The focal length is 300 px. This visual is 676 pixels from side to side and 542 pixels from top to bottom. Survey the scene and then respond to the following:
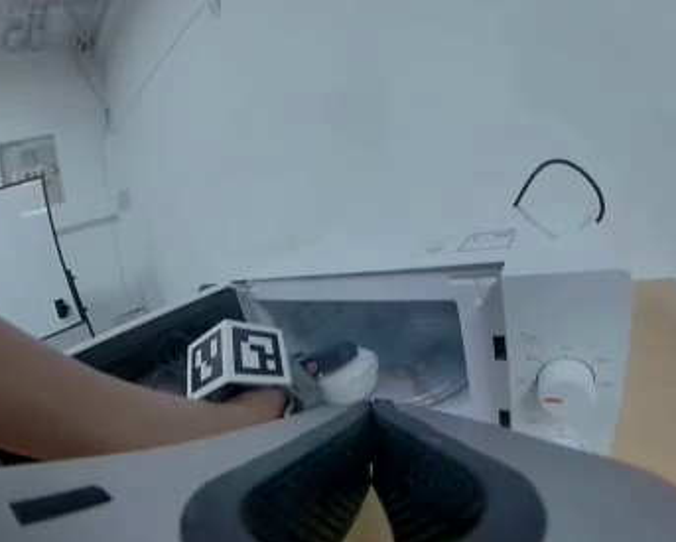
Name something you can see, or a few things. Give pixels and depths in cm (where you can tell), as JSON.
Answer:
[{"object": "microwave", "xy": [556, 336], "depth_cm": 15.1}, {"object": "black cable", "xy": [558, 162]}, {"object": "bowl", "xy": [345, 373], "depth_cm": 37.6}]

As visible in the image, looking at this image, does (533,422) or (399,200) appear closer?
(533,422)

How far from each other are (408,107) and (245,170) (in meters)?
0.707

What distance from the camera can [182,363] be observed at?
1.120ft

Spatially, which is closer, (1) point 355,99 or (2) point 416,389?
(2) point 416,389

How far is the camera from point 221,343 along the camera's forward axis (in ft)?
0.891

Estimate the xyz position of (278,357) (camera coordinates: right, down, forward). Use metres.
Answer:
(-0.060, 0.086, 0.294)

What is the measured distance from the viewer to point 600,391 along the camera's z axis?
0.142m

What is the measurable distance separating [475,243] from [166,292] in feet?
7.513

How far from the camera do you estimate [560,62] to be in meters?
0.437

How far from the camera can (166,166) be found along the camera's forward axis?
4.973 ft

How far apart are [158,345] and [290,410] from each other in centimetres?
16.9

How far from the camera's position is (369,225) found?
0.872m

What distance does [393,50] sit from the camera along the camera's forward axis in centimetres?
64.5

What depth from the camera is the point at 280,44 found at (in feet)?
2.744

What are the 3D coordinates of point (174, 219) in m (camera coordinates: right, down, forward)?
(-0.951, -0.284, 1.626)

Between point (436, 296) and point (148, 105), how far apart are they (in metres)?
2.002

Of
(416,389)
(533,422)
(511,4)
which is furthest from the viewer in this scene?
(511,4)
